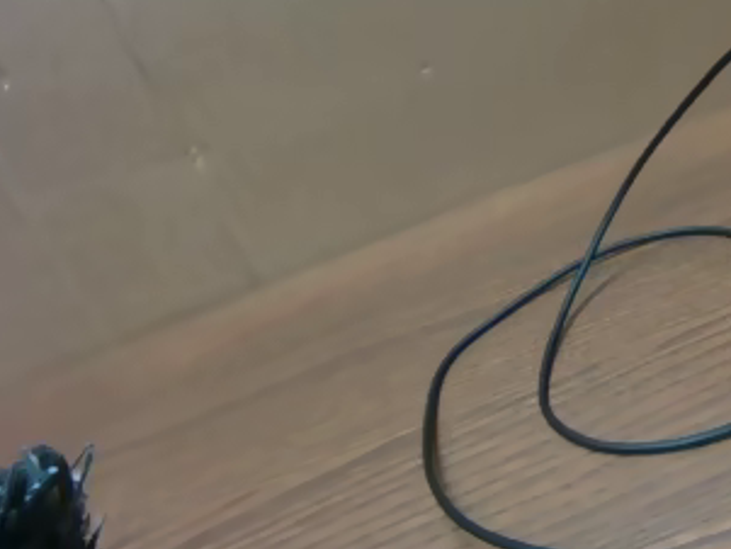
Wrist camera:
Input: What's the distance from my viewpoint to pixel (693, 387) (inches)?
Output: It's 14.1 inches away.
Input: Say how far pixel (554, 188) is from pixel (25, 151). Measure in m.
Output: Close to 0.408 metres.
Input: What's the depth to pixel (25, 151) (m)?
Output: Somewhere near 0.644 metres.
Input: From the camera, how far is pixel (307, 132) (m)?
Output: Its depth is about 0.623 metres.
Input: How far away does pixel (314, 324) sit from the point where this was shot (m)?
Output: Roughly 0.582 metres from the viewpoint.
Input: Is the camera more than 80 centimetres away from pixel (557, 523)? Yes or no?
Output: No
